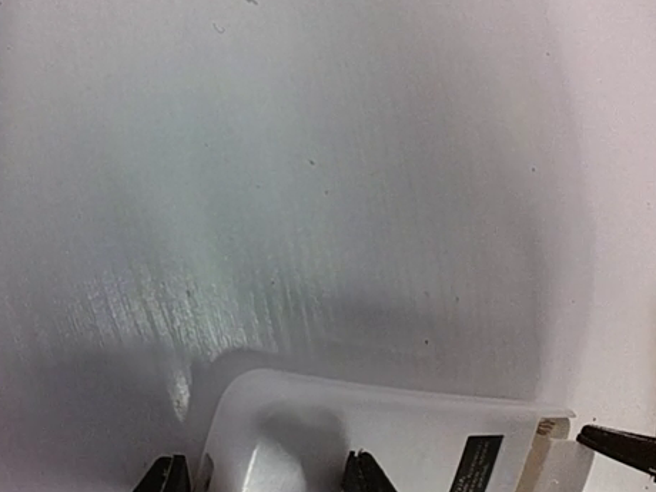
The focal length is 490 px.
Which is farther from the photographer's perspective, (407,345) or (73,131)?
(407,345)

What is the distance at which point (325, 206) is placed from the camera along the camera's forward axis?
0.112 m

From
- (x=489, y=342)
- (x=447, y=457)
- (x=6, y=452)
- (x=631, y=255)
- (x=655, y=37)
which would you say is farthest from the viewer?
(x=655, y=37)

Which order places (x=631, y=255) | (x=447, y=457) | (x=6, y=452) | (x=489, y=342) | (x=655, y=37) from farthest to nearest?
1. (x=655, y=37)
2. (x=631, y=255)
3. (x=489, y=342)
4. (x=447, y=457)
5. (x=6, y=452)

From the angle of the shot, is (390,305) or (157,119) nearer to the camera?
(157,119)

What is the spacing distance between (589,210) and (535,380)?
7.2 cm

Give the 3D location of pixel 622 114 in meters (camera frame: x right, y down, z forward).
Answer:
(0.146, -0.061, 0.203)

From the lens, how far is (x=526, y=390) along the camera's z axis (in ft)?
0.538

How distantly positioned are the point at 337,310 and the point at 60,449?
0.070 metres

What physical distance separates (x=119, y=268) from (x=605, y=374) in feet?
0.717

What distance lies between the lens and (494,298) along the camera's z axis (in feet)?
0.485

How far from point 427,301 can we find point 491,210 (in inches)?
1.47

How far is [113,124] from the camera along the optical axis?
3.33 inches

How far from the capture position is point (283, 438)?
0.088 m

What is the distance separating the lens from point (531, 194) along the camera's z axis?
15.7 centimetres

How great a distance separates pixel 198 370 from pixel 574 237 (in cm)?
14.9

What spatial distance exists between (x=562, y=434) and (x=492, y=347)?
0.130 feet

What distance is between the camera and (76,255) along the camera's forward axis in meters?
0.082

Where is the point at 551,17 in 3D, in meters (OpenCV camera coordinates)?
(0.091, -0.088, 0.166)

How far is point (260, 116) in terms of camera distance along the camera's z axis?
101 mm

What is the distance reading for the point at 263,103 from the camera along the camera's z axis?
102 mm

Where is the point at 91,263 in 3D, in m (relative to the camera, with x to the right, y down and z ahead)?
(-0.044, 0.003, 0.084)
